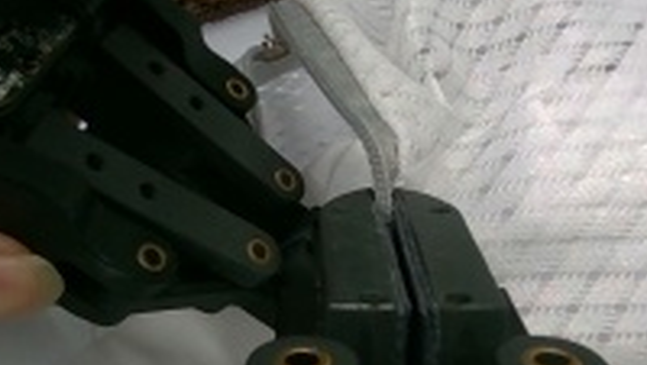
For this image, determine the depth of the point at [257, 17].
roughly 29.2 cm
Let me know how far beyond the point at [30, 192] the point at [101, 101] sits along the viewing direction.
roughly 4.0 cm
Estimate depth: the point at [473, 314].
roughly 9.3 cm
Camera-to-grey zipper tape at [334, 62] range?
roughly 16.7 cm
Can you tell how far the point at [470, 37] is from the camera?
roughly 18.3 cm
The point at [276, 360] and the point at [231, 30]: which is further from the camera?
the point at [231, 30]
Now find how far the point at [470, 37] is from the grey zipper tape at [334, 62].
roughly 4.0 cm
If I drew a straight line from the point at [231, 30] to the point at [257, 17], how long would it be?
roughly 1.4 cm
